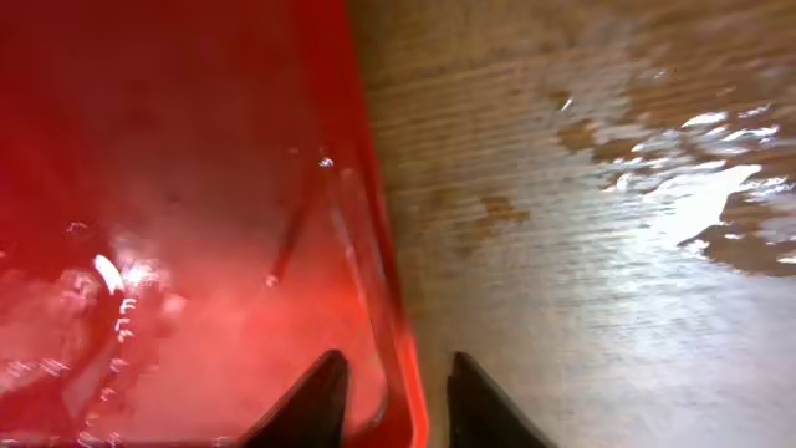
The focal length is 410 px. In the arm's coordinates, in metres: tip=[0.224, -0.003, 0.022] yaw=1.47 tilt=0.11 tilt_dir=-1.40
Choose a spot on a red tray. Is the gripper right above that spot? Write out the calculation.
Red tray: pixel (197, 266)
Spot straight below the gripper: (405, 290)
Error right in the picture ≈ -0.067 m
Error up in the picture ≈ 0.003 m
Picture right, in the arm's axes = (cos(yaw), sin(yaw)) = (cos(1.47), sin(1.47)) = (0.101, 0.995)
Picture up, in the arm's axes = (-sin(yaw), cos(yaw)) = (-0.995, 0.101)
Move = error right × picture right + error up × picture up = -0.067 × (0.101, 0.995) + 0.003 × (-0.995, 0.101) = (-0.010, -0.066) m
Goal = tip + move = (0.224, -0.003) + (-0.010, -0.066) = (0.214, -0.069) m
Length of the move = √((-0.010)² + (-0.066)²) = 0.067 m
Lined up (within 0.02 m)? 0.067 ≥ 0.02, so no
